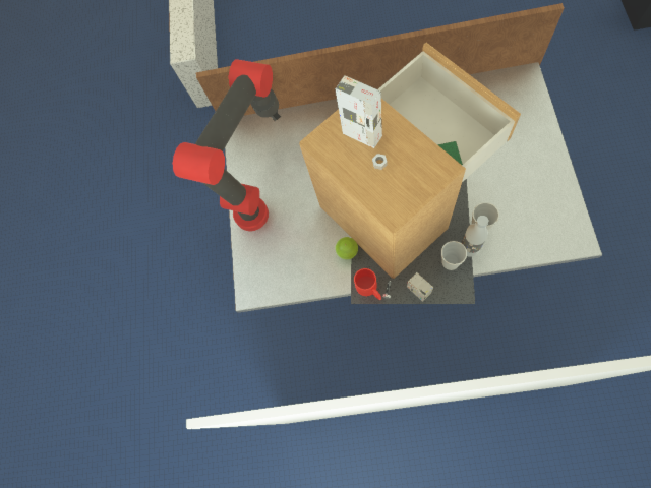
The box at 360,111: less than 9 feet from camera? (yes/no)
yes

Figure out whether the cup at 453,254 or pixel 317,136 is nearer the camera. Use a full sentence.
Comparing pixel 317,136 and the cup at 453,254, the smaller distance from the camera belongs to pixel 317,136.

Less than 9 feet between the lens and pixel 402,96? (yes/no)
yes

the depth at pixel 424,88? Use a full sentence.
By my estimate, pixel 424,88 is 5 feet from the camera.

